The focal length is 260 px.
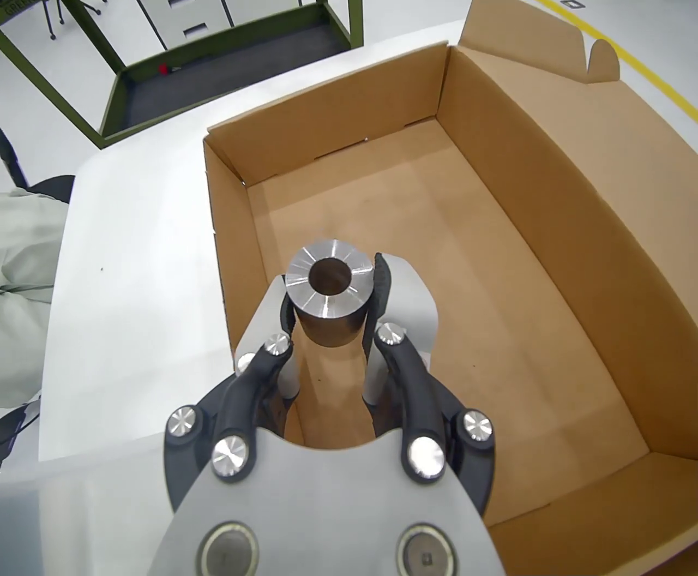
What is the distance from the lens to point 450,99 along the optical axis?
22.3 centimetres

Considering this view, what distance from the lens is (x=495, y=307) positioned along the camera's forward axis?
0.594ft

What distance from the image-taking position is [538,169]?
0.162m

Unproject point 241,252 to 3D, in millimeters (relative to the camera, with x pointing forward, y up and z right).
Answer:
(193, 18, -76)

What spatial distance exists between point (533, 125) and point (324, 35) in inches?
32.67

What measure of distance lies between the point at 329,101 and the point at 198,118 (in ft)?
0.704

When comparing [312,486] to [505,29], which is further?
[505,29]

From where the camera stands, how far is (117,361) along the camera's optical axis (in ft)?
0.718

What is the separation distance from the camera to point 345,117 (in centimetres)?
22.9

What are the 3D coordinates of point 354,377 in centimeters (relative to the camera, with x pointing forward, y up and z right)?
(18.0, -7.0, 0.7)

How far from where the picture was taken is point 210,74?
71.0 centimetres

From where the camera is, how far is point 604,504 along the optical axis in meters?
0.118

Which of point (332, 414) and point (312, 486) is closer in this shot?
point (312, 486)

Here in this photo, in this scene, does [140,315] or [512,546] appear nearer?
[512,546]

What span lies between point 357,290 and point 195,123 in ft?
1.155

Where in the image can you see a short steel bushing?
(330, 296)

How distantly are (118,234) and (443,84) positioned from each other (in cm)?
36.2

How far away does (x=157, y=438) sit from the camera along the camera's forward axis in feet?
0.622
